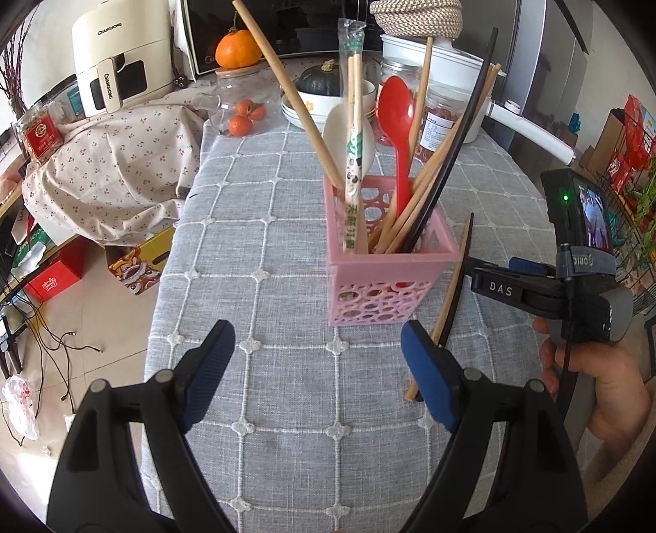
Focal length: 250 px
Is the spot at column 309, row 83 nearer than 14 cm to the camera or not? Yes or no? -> no
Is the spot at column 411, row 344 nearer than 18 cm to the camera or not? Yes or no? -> yes
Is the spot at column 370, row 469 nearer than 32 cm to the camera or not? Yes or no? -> yes
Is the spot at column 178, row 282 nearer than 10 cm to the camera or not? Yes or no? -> no
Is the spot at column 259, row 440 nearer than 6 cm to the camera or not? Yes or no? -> no
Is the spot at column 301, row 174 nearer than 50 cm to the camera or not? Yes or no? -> yes
